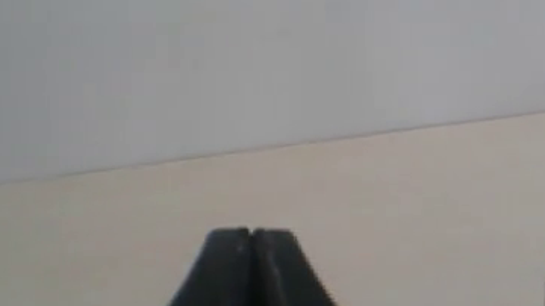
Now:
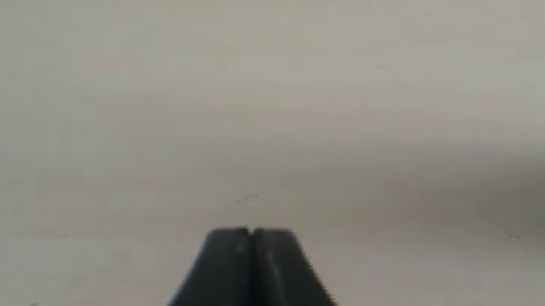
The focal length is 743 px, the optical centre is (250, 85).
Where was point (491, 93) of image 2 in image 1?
out of view
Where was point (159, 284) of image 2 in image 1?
out of view
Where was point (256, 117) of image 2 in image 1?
out of view
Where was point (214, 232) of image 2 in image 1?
on the gripper
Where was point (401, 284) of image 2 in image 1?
out of view
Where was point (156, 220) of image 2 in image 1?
out of view
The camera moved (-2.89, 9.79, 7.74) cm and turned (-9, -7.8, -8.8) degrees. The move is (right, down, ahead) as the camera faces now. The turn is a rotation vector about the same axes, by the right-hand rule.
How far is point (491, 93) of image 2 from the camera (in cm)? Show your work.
Match in image 1: out of view, so can't triangulate
Depth ≈ 45.8 cm
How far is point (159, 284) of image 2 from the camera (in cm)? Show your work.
Match in image 1: out of view, so can't triangulate
Depth ≈ 33.5 cm
